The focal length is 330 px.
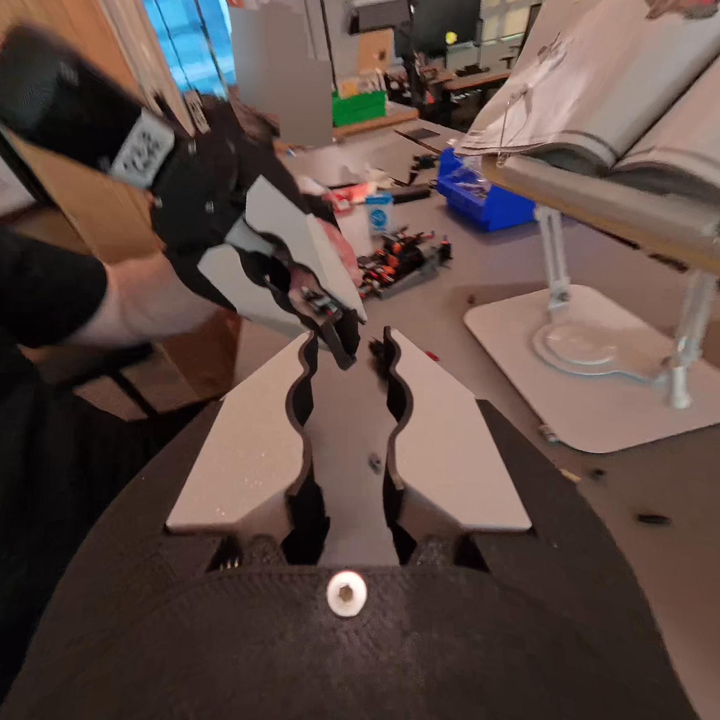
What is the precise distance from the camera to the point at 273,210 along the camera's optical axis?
18.5cm

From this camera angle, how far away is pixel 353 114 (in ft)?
5.513

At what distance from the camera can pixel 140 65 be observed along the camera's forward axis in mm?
3913

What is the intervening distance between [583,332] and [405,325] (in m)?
0.197

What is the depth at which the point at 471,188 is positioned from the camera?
682mm

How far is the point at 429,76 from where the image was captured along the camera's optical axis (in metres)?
4.347

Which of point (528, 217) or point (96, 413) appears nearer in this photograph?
point (96, 413)

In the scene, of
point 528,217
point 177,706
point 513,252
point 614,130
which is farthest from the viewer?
point 528,217

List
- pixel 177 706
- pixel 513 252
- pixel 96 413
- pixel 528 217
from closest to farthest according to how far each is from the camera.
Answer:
pixel 177 706, pixel 96 413, pixel 513 252, pixel 528 217

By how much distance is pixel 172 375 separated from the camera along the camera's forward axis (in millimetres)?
1679

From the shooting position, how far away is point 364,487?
11.12 inches

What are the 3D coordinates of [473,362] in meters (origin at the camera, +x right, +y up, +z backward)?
(0.126, -0.004, -0.374)

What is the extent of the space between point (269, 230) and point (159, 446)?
329 mm

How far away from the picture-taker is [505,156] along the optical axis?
0.306m

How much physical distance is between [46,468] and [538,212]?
0.466 meters

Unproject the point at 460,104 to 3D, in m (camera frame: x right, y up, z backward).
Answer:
(1.249, 3.193, -4.265)

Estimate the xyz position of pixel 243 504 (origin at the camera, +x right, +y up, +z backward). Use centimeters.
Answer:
(-2.3, -2.9, -6.5)

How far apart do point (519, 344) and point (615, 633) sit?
36.3 cm

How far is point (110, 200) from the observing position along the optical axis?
1.952 ft

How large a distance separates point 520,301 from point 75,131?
44.2 centimetres

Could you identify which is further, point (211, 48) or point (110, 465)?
point (211, 48)

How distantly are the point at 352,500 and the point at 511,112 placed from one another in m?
0.394

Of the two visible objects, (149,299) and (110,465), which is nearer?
(110,465)
